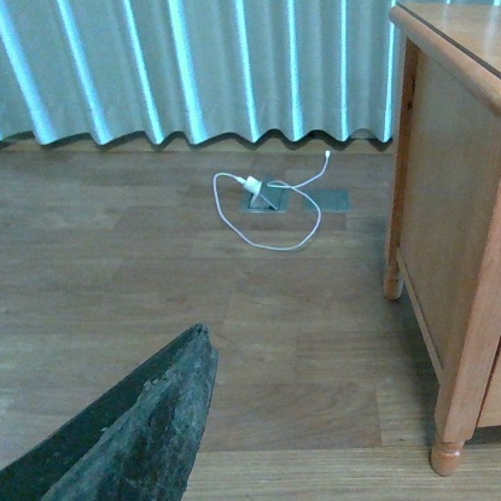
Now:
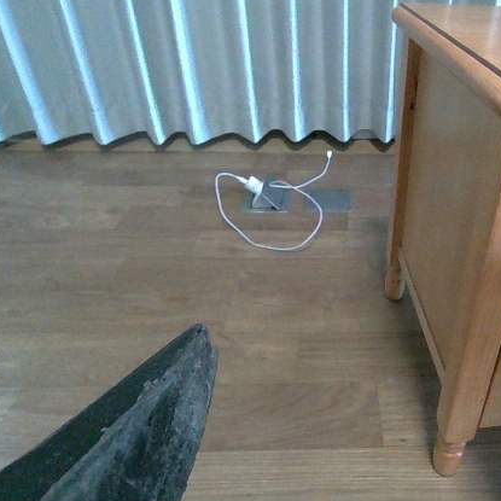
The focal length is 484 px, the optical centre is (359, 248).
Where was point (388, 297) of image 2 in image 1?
[386, 297]
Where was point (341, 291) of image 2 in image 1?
[339, 291]
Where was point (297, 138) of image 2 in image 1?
[295, 137]
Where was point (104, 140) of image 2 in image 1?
[102, 140]
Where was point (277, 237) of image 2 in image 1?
[275, 237]
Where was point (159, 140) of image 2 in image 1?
[158, 140]
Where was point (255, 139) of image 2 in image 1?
[253, 139]
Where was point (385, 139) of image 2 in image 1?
[383, 138]
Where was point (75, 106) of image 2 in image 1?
[73, 107]
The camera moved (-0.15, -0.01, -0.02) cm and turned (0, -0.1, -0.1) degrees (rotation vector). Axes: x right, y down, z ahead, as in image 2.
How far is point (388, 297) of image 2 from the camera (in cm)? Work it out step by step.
Match in image 1: (386, 297)
Lens distortion: small
Without the rotation = (386, 297) rotated by (0, 0.1, 0.1) degrees = (387, 297)
Disparity in x = 387 − 388 = -1 px, too small to triangulate
Depth by eye ≈ 93.7 cm
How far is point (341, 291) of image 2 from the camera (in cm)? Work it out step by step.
Match in image 1: (339, 291)
Lens distortion: small
Without the rotation = (339, 291) rotated by (0, 0.1, 0.1) degrees = (340, 291)
Disparity in x = 340 − 341 = -1 px, too small to triangulate
Depth by eye ≈ 94.8 cm
